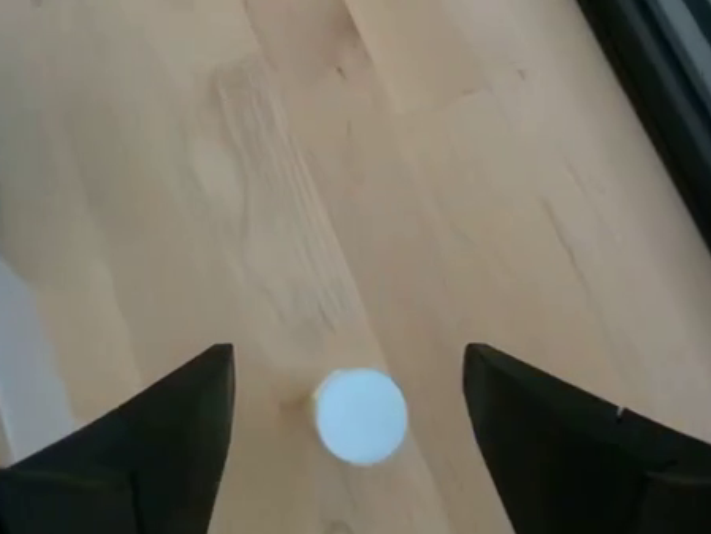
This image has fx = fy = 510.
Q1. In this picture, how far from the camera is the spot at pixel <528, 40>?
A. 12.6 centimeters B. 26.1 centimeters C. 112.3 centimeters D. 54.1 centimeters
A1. B

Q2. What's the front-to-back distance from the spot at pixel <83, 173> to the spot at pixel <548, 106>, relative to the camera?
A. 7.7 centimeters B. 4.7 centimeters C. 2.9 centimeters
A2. B

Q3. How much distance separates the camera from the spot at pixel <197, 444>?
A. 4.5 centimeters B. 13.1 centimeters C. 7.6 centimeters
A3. C

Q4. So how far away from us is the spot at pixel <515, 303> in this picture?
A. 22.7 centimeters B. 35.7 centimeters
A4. A

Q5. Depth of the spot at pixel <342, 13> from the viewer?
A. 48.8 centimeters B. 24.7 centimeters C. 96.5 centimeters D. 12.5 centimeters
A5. B

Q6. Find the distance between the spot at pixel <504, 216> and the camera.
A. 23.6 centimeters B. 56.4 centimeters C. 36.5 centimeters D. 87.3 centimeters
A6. A

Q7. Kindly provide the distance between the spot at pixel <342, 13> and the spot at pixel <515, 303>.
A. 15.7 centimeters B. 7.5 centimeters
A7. A

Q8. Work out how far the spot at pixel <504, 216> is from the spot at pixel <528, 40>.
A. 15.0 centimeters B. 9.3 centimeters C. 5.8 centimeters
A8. B

